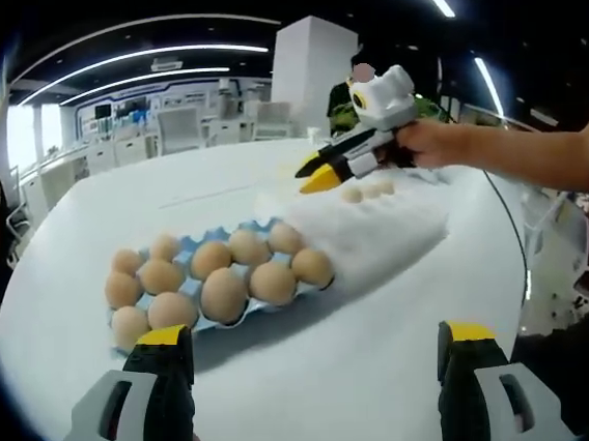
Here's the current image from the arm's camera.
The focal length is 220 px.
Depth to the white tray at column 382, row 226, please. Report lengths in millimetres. 311 mm.
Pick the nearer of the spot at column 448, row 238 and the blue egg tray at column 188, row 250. The blue egg tray at column 188, row 250.
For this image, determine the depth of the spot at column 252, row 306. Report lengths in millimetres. 170 mm.
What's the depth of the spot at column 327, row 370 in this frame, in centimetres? 15.1 cm.
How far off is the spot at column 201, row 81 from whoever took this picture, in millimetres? 4297 mm.
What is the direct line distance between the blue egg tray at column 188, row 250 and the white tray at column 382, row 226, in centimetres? 26.8 cm.
